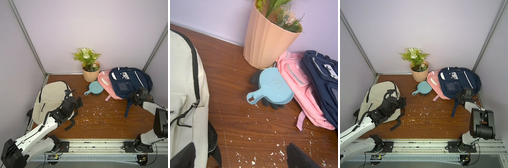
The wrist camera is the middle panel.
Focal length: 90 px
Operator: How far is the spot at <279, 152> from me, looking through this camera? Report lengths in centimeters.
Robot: 30 centimeters.
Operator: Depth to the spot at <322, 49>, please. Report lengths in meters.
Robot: 0.60 meters.
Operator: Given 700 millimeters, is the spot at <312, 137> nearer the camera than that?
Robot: Yes.
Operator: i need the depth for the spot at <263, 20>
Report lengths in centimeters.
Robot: 30 centimeters.
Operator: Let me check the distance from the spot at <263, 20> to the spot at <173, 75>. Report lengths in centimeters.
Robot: 30 centimeters.
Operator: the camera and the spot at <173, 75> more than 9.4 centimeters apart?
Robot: Yes.
